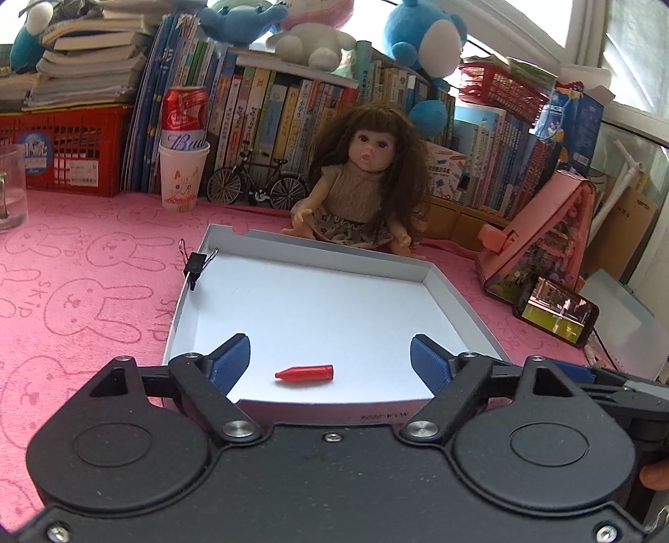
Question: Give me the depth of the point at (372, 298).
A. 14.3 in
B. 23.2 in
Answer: A.

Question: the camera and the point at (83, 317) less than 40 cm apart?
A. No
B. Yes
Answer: B.

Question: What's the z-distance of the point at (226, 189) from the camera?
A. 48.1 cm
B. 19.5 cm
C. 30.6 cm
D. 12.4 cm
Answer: A.

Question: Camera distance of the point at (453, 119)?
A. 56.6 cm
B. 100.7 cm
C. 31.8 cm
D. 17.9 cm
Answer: A.

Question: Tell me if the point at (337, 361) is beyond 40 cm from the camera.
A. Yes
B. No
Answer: B.

